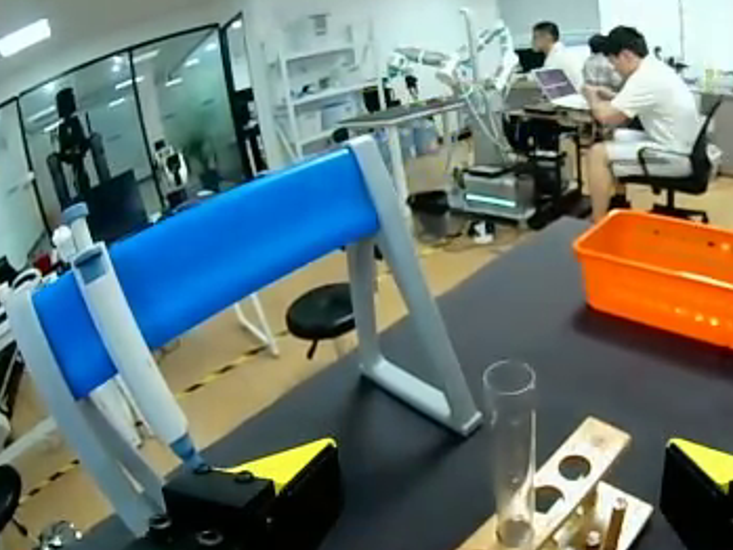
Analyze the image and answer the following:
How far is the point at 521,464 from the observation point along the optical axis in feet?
0.572

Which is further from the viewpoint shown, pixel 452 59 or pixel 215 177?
pixel 215 177

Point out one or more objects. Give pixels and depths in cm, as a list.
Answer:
- test tube (507, 427): 16.5 cm

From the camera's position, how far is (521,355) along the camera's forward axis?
47.5 cm

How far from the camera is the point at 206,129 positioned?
5413 millimetres

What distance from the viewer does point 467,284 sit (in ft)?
2.119

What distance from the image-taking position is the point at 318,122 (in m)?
4.593

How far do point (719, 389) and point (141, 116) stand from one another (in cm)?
596.4

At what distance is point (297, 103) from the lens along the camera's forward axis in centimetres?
425.0

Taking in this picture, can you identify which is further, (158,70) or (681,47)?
(158,70)

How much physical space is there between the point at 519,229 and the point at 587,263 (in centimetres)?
227.8

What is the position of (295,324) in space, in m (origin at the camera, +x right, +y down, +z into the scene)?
(-0.244, 0.161, 1.484)

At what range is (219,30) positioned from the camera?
5.036 m

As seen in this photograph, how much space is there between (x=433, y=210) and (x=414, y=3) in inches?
149.65

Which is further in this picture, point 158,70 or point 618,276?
point 158,70

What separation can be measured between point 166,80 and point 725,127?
6.098 m

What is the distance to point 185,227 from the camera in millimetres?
276

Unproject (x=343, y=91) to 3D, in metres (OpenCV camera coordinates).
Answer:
(-0.338, -1.956, 4.551)
